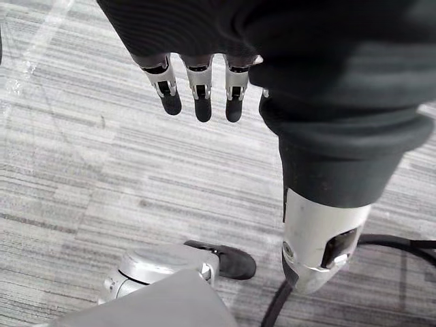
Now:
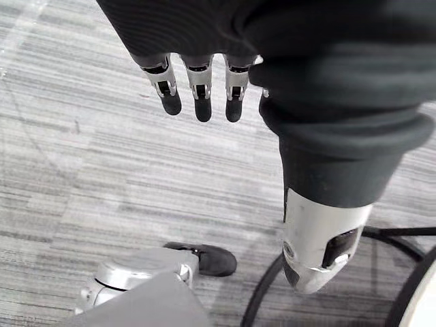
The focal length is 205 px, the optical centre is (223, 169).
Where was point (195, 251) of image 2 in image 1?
[214, 252]
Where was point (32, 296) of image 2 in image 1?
[56, 285]
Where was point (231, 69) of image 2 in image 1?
on the gripper
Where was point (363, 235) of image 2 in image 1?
[392, 245]
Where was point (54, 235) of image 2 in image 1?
[79, 226]
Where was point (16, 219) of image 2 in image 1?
[44, 209]
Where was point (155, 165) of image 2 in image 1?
[177, 162]
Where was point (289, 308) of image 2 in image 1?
[309, 318]
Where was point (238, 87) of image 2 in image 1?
on the gripper
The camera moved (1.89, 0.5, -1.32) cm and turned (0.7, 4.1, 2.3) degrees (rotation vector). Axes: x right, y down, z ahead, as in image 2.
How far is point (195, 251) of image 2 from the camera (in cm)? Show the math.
Match in image 1: (214, 252)
Lens distortion: small
Without the rotation = (214, 252) rotated by (-0.7, -4.1, -2.3) degrees = (203, 256)
Shift in x = 203 − 195 = 8 px, too small to triangulate
Estimated depth ≈ 48.5 cm
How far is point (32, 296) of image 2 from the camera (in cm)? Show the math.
Match in image 1: (56, 285)
Lens distortion: small
Without the rotation = (56, 285) rotated by (-0.7, -4.1, -2.3) degrees = (34, 303)
Shift in y = 303 − 296 = 7 px, too small to triangulate
Estimated depth ≈ 42.9 cm
